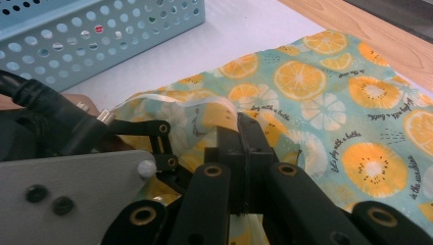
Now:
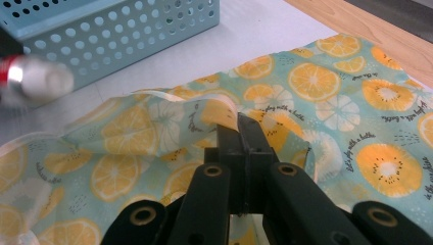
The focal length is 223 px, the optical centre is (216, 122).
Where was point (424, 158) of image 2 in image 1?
[409, 157]
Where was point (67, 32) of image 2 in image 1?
[43, 33]
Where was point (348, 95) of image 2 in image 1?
[334, 93]
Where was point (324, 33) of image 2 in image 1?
[311, 29]
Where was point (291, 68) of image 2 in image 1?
[277, 67]
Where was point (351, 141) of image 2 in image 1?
[337, 140]
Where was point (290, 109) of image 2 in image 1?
[275, 109]
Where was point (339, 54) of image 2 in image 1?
[326, 51]
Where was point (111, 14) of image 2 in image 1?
[89, 14]
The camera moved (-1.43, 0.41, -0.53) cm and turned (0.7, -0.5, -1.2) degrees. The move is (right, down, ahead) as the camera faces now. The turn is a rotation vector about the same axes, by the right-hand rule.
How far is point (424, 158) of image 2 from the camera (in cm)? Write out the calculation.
In image 1: (409, 157)
Lens distortion: small
With the camera's turn undone = (409, 157) rotated by (-0.7, 0.5, 1.2) degrees = (412, 164)
Parallax in x = 412 − 424 = -12 px
Pixels from centre = 412 − 216 = 196 px
Depth = (focal length × move right − pixels from centre × move ahead) ÷ parallax = (223 × (-1.43) − 196 × (-0.53)) ÷ (-12) = (-318.89 − (-103.88)) ÷ (-12) = -215.01 ÷ (-12) = 17.9 cm
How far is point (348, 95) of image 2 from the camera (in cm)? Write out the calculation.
In image 1: (334, 93)
Lens distortion: small
With the camera's turn undone = (334, 93) rotated by (-0.7, 0.5, 1.2) degrees = (337, 98)
Parallax in x = 337 − 348 = -11 px
Pixels from centre = 337 − 216 = 121 px
Depth = (focal length × move right − pixels from centre × move ahead) ÷ parallax = (223 × (-1.43) − 121 × (-0.53)) ÷ (-11) = (-318.89 − (-64.13)) ÷ (-11) = -254.76 ÷ (-11) = 23.2 cm
